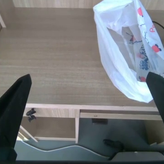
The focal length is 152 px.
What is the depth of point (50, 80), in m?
0.45
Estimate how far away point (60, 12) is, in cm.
64.7
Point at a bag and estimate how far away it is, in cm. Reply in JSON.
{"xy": [131, 54], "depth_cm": 51.1}
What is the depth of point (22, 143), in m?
1.00
